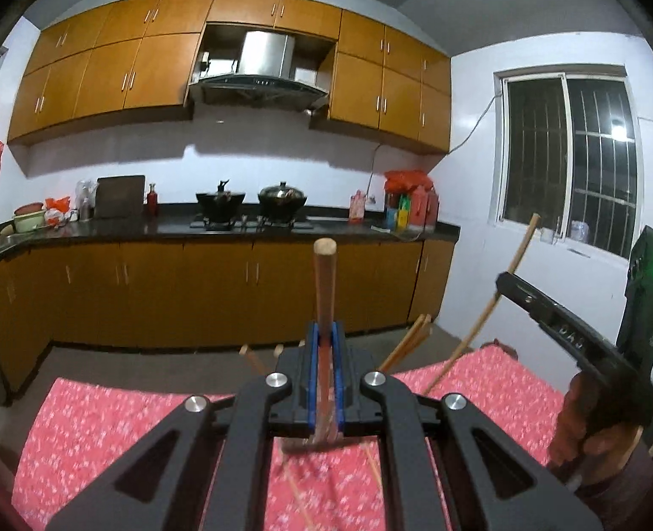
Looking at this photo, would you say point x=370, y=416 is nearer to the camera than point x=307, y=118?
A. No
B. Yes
B.
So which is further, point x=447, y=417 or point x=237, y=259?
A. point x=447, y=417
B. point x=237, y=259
B.
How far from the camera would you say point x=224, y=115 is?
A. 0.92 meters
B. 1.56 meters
B.
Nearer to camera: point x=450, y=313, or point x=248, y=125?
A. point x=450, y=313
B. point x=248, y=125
B.
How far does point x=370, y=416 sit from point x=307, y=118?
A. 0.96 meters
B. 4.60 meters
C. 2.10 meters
C.
